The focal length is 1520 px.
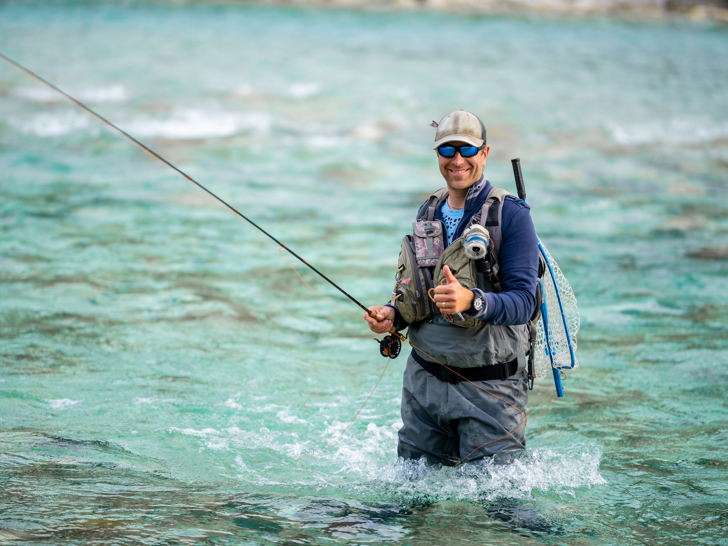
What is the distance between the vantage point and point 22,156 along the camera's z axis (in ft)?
97.5

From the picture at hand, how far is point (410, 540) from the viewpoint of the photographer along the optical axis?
7.30 metres

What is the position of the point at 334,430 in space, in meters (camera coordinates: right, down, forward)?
(-0.21, 1.10, 10.63)

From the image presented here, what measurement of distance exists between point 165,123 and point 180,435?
92.0 feet

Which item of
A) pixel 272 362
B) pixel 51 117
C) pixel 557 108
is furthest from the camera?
pixel 557 108

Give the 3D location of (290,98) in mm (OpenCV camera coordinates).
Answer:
(-2144, -5105, 44388)

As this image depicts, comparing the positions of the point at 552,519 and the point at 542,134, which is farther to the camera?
the point at 542,134

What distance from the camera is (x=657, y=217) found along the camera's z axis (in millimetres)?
24403

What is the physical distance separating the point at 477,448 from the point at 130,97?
122 ft

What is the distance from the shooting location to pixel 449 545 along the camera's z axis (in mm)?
7192

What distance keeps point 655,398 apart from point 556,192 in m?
16.0

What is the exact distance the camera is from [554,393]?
479 inches

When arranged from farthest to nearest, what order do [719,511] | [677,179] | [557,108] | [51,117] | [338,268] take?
1. [557,108]
2. [51,117]
3. [677,179]
4. [338,268]
5. [719,511]

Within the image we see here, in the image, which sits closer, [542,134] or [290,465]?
[290,465]

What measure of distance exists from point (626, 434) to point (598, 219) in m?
13.8

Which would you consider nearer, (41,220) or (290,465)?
(290,465)

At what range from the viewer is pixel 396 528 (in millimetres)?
7541

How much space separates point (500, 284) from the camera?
23.7 feet

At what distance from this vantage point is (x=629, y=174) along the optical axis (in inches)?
1222

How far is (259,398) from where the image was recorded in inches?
462

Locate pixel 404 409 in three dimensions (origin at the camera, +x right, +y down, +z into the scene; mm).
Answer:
(215, 719, 7987)

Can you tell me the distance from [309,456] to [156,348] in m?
4.11

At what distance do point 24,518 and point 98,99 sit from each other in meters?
36.7
